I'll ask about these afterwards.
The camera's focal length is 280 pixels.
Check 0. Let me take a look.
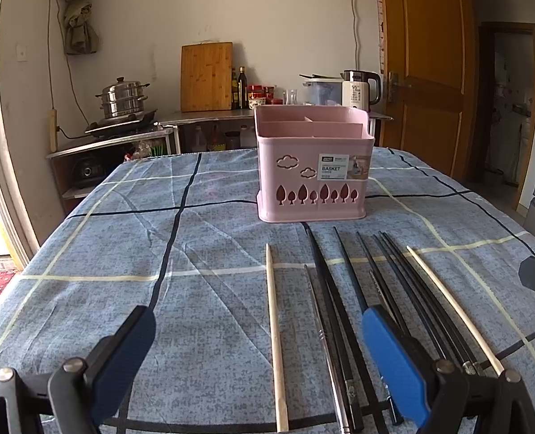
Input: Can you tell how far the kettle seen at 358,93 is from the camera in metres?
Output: 1.236m
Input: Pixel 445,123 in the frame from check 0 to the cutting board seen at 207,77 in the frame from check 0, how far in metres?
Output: 1.539m
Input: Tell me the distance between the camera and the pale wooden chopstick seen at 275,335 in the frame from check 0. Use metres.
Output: 0.189m
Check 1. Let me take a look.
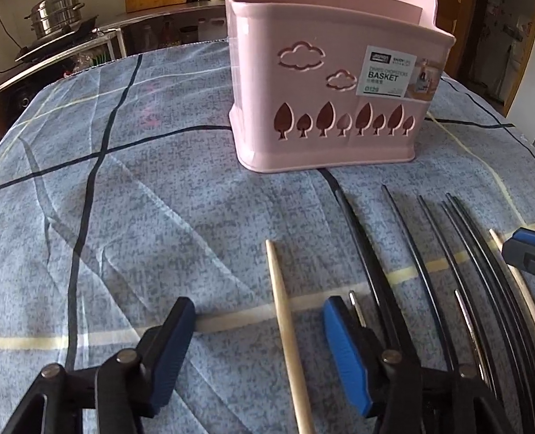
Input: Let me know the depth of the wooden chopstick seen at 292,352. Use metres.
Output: 0.106m
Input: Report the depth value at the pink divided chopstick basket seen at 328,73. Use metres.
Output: 0.138m
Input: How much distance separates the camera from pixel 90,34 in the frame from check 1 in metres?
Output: 0.757m
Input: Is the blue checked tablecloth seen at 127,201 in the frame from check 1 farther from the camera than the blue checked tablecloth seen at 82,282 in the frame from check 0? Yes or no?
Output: no
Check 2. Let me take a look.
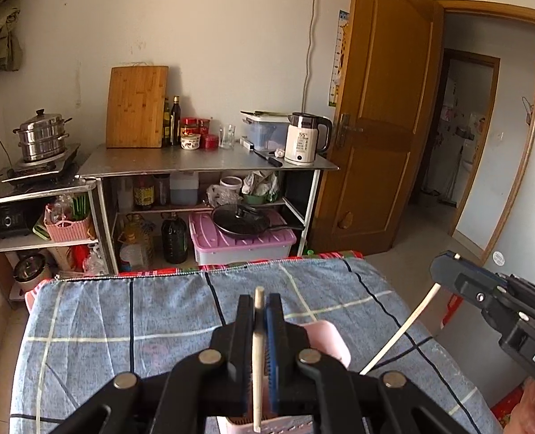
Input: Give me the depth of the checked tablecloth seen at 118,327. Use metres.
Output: 0.399m
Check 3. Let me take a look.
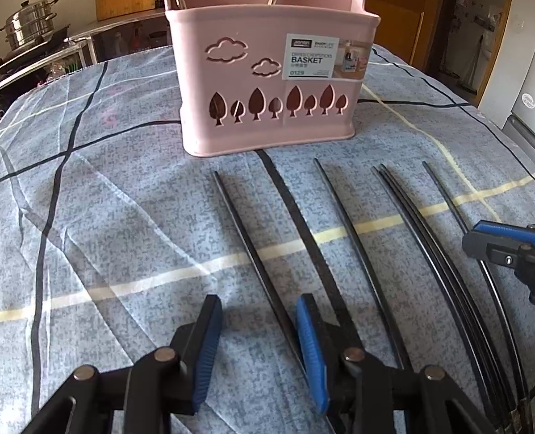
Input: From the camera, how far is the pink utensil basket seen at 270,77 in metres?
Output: 0.168m
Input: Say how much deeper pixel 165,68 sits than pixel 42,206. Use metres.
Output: 0.168m
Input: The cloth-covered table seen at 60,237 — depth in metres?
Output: 0.140m
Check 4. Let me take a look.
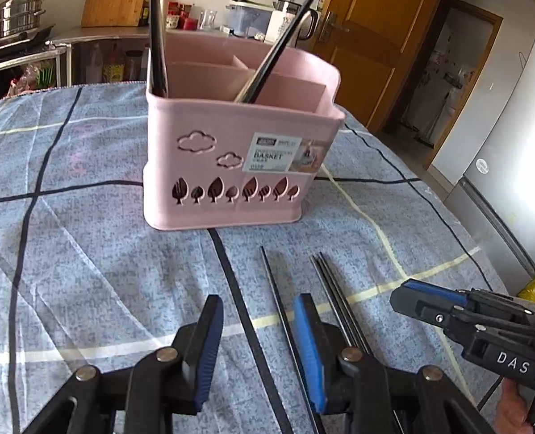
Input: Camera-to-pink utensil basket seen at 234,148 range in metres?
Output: 0.184m
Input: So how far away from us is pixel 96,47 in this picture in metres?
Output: 0.943m
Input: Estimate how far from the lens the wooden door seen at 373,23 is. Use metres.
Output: 1.184m
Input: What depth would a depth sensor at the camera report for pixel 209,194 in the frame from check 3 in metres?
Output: 0.168m
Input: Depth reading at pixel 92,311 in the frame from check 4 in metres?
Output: 0.142m
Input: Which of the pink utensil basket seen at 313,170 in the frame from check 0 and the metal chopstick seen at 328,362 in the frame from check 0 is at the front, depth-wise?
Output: the metal chopstick
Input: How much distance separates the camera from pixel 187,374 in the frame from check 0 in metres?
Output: 0.160m
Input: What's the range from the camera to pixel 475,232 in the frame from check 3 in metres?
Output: 0.138m
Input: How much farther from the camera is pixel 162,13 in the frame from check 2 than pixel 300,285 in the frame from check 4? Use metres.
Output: 0.855m
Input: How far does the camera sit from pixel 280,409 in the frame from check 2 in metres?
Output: 0.065m
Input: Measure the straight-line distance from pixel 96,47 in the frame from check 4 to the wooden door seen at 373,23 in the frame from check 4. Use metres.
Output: 1.456m
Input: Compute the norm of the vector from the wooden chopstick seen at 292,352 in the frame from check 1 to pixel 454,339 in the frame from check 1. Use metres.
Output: 0.088m
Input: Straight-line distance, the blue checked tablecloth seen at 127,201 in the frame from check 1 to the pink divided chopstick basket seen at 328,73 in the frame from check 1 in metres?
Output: 0.144m
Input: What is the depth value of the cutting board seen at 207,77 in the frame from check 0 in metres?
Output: 1.460m
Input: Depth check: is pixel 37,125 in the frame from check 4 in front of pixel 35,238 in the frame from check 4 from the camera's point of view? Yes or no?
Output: no
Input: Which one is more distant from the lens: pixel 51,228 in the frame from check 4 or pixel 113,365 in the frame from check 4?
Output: pixel 51,228 in the frame from check 4
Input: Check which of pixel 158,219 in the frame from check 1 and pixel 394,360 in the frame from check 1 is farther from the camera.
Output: pixel 158,219 in the frame from check 1
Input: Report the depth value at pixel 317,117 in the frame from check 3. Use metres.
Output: 0.206m
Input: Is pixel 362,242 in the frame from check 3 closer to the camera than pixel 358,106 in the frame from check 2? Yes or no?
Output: yes
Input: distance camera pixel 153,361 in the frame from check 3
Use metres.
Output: 0.068m
